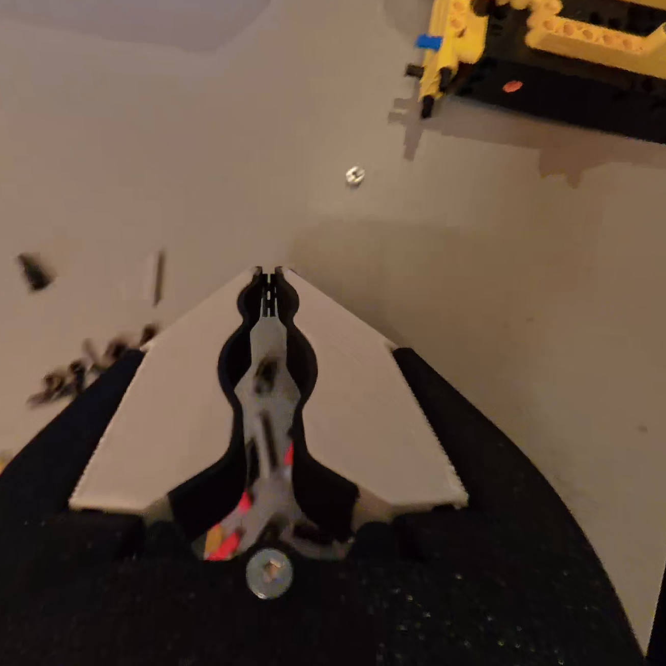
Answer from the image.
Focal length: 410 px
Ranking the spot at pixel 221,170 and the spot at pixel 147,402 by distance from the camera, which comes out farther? spot at pixel 221,170
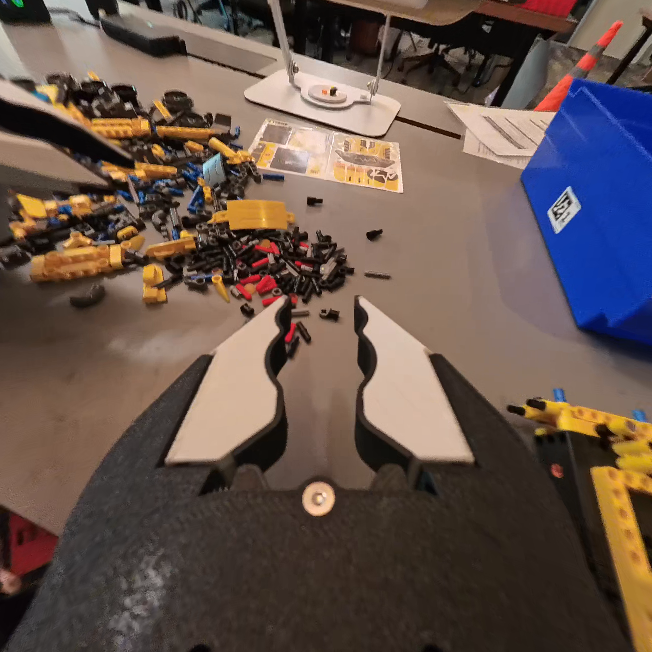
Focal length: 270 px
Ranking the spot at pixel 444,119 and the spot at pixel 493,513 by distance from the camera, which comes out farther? spot at pixel 444,119
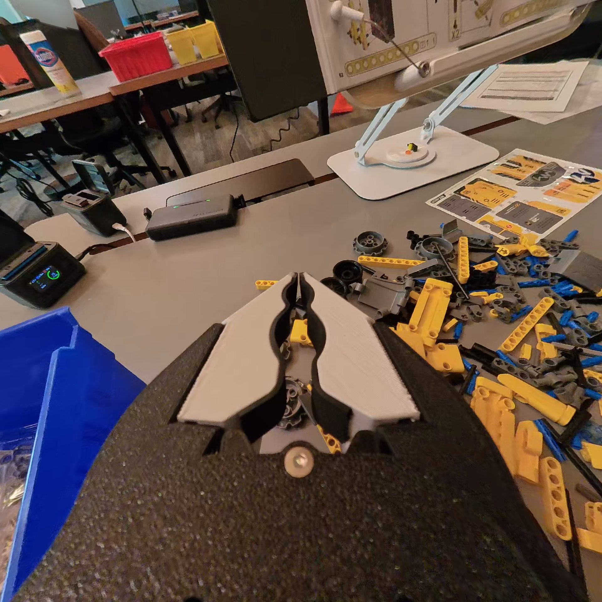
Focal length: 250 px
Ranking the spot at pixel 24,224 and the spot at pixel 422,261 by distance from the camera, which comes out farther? spot at pixel 24,224
